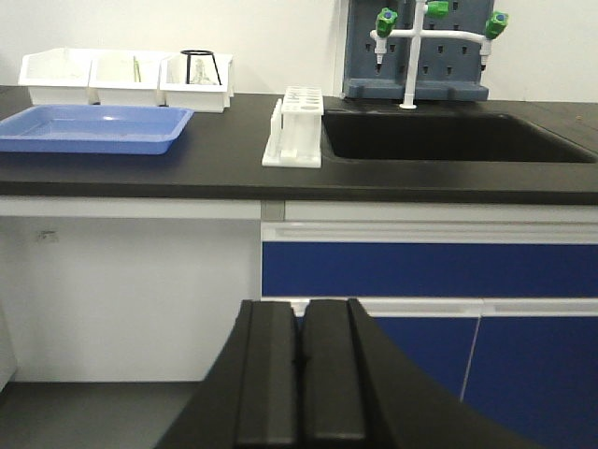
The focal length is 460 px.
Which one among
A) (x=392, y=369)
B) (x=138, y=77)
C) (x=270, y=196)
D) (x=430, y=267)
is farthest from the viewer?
(x=138, y=77)

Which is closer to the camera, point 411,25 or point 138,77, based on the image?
point 138,77

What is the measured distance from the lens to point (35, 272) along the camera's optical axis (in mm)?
1157

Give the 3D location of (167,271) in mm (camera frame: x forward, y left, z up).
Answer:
(1171, 333, -145)

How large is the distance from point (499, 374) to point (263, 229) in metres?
0.529

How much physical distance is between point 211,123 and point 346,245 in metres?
0.438

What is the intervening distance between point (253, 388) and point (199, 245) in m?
1.090

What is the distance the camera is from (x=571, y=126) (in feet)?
3.590

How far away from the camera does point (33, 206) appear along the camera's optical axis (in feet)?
2.300

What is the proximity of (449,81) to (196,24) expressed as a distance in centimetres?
71.8

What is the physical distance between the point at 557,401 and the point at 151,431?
93.7cm

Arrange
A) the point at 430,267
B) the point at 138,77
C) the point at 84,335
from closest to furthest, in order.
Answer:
the point at 430,267 < the point at 138,77 < the point at 84,335

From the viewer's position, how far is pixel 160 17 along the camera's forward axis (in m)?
1.269

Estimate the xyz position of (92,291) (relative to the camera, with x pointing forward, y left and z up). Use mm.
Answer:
(1184, 524, -195)

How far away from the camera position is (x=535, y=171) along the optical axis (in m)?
0.792

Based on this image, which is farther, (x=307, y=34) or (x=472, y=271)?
(x=307, y=34)

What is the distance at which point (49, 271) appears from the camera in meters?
1.157

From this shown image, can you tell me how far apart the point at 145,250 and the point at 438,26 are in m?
0.968

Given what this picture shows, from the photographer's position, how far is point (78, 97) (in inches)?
42.98

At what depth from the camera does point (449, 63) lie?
1.301m

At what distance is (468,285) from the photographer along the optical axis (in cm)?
80.3

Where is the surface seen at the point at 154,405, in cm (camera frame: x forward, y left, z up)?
(126.8, 39.3, -51.6)

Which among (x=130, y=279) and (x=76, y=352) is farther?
(x=76, y=352)
